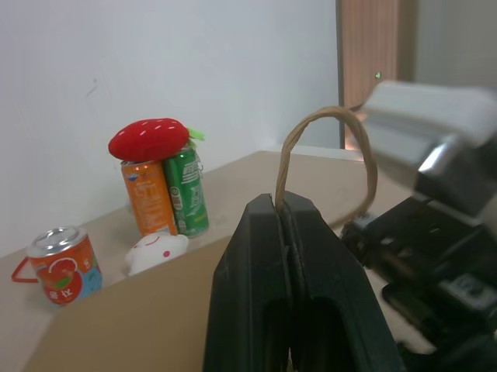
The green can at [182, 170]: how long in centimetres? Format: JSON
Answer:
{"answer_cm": 13.5}
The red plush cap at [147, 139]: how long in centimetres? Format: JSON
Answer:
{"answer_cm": 11.1}
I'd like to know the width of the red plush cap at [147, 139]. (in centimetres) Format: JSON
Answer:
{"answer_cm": 6.0}
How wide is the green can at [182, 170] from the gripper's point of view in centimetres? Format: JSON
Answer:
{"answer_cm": 5.0}
